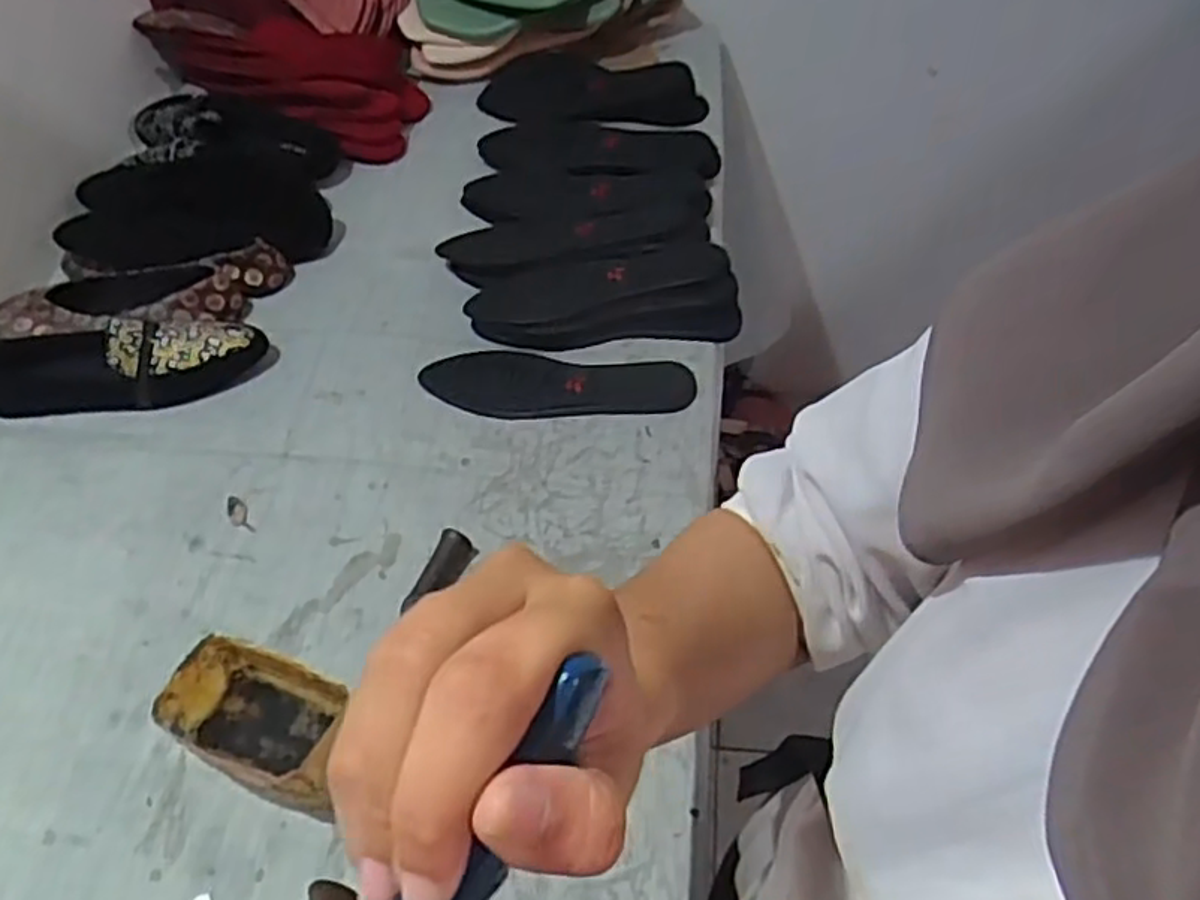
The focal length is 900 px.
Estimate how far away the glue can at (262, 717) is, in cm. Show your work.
Edges: (151, 712), (331, 802)
Physical size ≈ 13.4 cm
Size in pixels = √((331 - 151)² + (802 - 712)²) = 201 px
Distance from the camera = focal length · physical size / size in pixels = 900 · 13.4 / 201 = 60.0 cm
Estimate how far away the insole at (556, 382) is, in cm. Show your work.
Edges: (417, 376), (696, 397)
Physical size ≈ 25.3 cm
Size in pixels = √((696 - 417)² + (397 - 376)²) = 280 px
Distance from the camera = focal length · physical size / size in pixels = 900 · 25.3 / 280 = 81.3 cm
